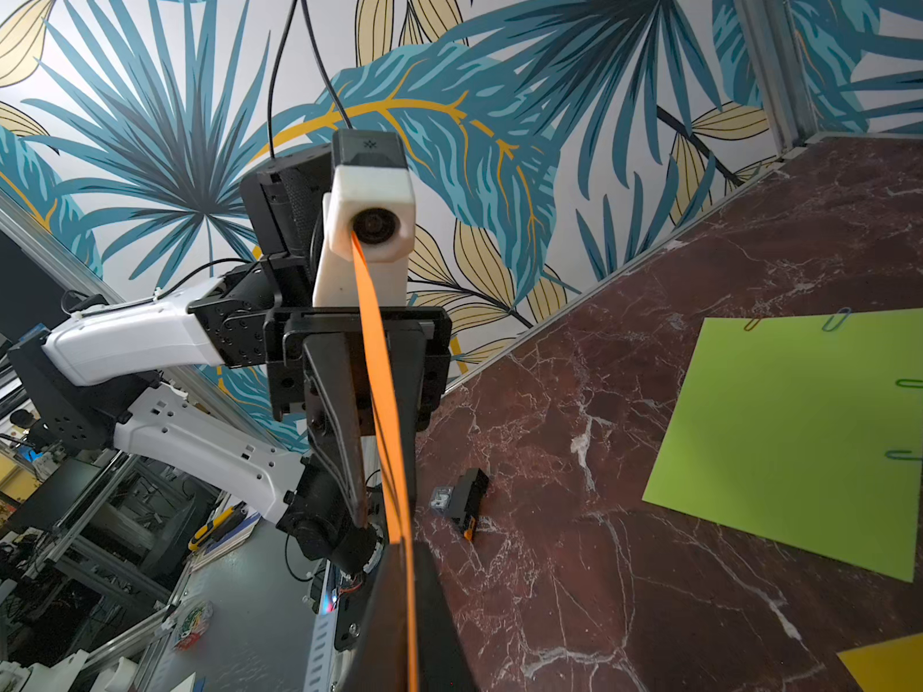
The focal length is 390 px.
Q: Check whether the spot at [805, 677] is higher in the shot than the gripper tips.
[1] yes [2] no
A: [2] no
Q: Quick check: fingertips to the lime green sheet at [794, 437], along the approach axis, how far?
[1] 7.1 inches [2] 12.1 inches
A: [1] 7.1 inches
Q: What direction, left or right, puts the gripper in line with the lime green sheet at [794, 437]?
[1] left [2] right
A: [2] right
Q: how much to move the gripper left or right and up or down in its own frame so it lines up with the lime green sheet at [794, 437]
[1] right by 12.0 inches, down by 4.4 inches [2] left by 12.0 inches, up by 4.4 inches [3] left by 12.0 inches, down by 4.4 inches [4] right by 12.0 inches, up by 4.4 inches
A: [1] right by 12.0 inches, down by 4.4 inches
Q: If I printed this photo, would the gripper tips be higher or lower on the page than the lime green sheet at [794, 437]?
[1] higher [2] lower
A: [2] lower
